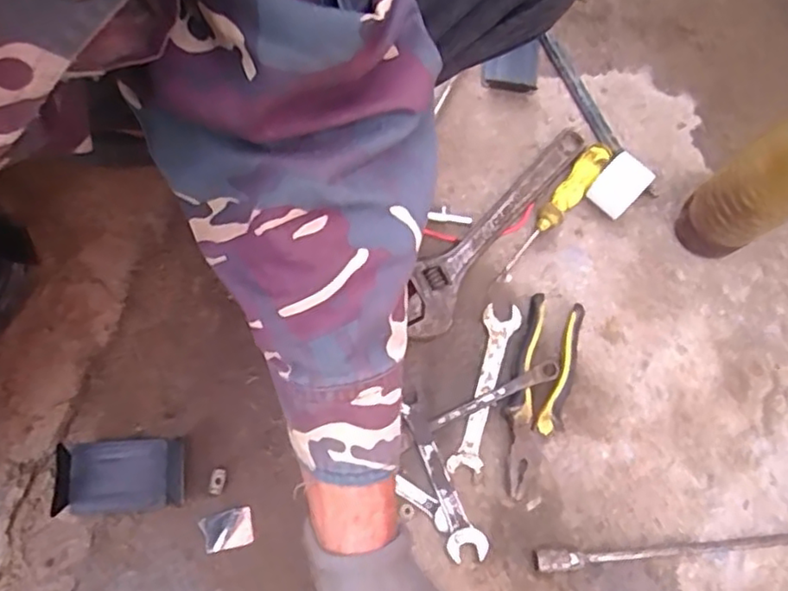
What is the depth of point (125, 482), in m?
0.555
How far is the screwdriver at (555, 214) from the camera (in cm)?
68.1
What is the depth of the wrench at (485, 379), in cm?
63.6
